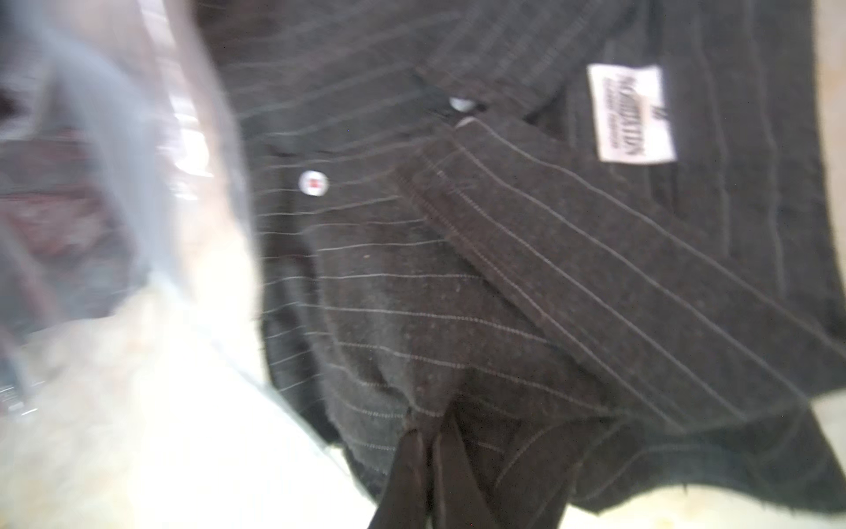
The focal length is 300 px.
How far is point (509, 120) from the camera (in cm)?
10.8
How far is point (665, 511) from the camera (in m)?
0.12
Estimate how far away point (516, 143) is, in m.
0.11
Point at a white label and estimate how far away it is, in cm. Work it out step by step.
Position in the image: (630, 111)
Endpoints: (625, 67), (637, 164)
Size in the image = √((637 - 625)² + (164 - 67)²) = 98 px
Real size ≈ 3.0 cm
Distance from the camera = focal length × real size / size in the image = 300 × 3.0 / 98 = 9.2 cm
